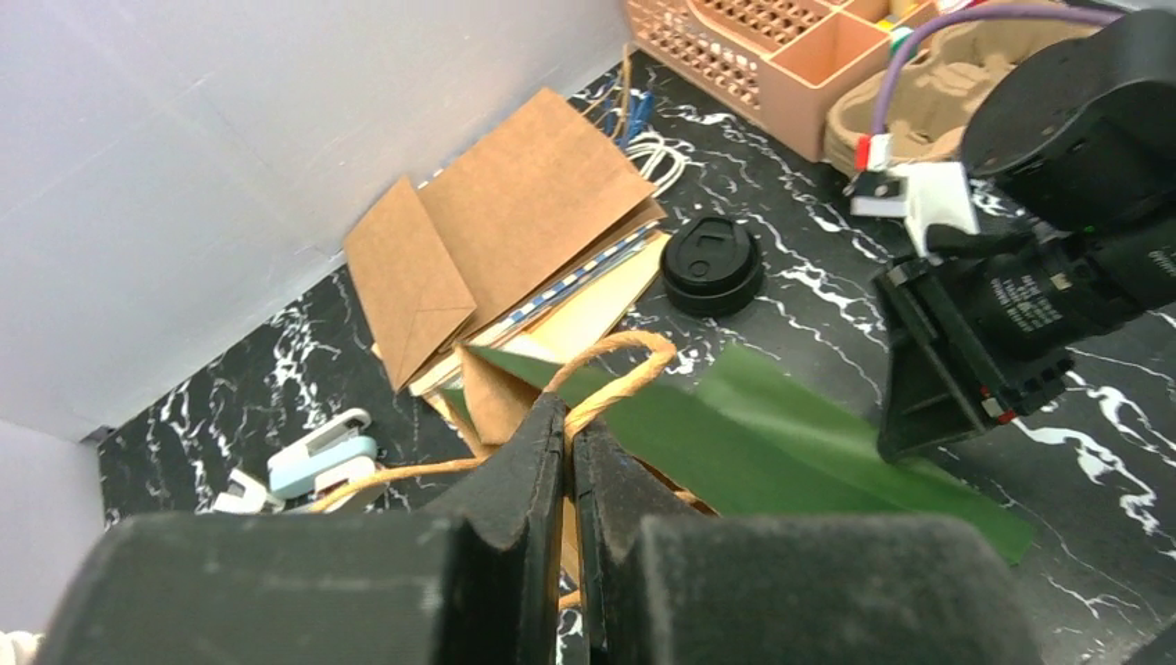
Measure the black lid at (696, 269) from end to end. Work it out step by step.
Actual size ≈ 8.2 cm
Opposite edges: (662, 277), (759, 256)
Apparent size = √((759 - 662)² + (277 - 256)²) = 99 px
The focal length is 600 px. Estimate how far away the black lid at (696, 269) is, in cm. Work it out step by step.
Distance from the camera = focal length × actual size / apparent size = 600 × 8.2 / 99 = 49.7 cm
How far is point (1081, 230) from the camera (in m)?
0.245
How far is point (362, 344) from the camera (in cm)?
64.3
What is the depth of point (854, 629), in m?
0.029
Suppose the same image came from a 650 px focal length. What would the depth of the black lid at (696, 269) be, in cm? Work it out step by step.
Distance from the camera = focal length × actual size / apparent size = 650 × 8.2 / 99 = 53.8 cm
